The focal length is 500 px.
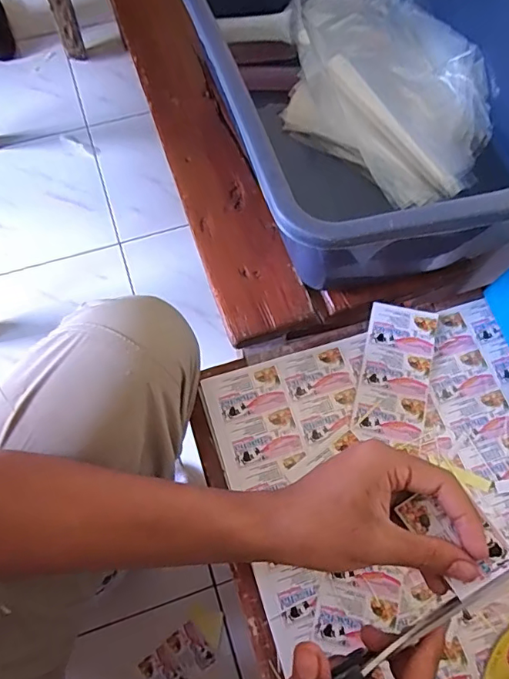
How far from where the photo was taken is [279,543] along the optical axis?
0.29 metres

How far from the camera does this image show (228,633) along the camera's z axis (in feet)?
2.12

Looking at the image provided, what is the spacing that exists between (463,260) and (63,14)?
935mm

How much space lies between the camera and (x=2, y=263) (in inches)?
36.19

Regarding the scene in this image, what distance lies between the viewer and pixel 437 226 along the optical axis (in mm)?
398

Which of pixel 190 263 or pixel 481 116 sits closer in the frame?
pixel 481 116

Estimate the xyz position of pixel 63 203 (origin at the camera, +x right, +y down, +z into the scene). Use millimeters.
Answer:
(-352, -247, 967)

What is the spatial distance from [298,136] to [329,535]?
496 mm

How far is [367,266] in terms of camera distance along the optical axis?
1.806 feet

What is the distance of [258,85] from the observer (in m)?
0.65

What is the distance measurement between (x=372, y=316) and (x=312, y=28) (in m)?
0.43

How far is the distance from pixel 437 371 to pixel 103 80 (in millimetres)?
968

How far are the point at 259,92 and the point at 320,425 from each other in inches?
17.02

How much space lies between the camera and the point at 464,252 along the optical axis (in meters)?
0.53

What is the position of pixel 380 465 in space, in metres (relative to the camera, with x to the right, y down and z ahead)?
(0.078, 0.079, 0.300)

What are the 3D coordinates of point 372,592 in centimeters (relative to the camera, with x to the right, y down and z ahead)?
(9.9, 21.1, 39.6)

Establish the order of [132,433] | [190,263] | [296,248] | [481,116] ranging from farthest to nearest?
1. [190,263]
2. [481,116]
3. [296,248]
4. [132,433]

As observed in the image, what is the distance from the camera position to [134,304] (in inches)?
16.17

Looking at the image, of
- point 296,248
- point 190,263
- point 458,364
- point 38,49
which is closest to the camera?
point 458,364

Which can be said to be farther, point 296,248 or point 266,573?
point 296,248

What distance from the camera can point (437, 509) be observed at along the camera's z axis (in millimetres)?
312

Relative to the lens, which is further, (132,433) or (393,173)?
(393,173)

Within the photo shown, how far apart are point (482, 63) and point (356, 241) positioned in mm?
382
